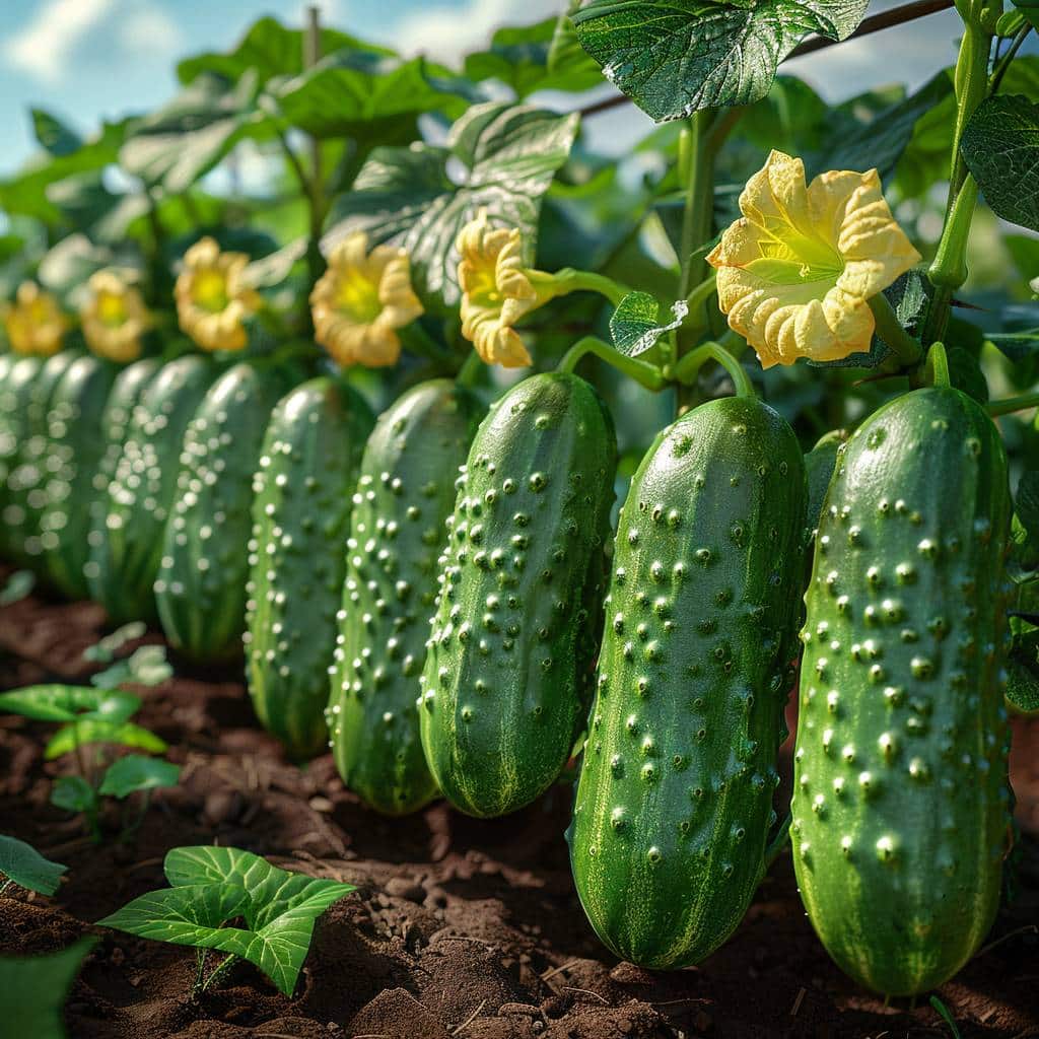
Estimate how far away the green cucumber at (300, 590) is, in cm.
51.7
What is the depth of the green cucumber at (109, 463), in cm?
69.0
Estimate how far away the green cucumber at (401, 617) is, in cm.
46.7
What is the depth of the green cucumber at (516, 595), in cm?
41.8
